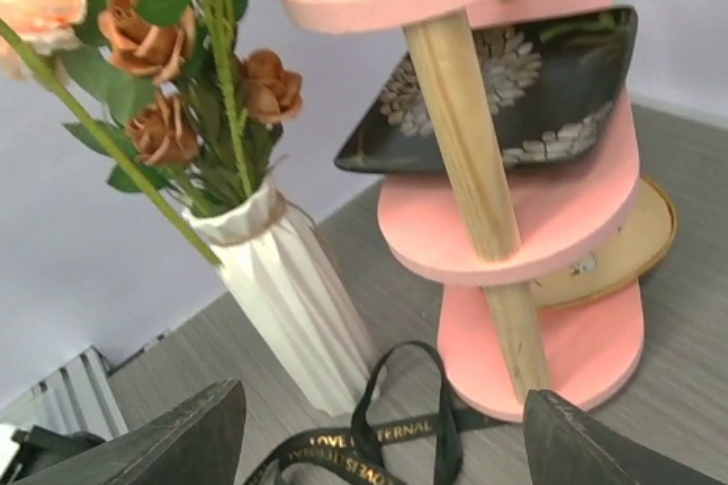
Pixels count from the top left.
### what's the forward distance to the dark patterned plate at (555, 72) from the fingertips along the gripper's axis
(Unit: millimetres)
Around 358 mm

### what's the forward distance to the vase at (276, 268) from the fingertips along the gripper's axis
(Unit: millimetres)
Around 240 mm

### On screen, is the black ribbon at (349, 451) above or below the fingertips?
Below

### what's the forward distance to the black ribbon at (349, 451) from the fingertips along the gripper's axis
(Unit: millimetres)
Around 183 mm

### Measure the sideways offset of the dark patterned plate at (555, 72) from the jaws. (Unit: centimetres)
Right: 12.3 cm

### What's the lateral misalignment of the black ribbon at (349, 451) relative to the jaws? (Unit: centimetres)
Left: 3.5 cm

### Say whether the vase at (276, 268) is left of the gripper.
Yes

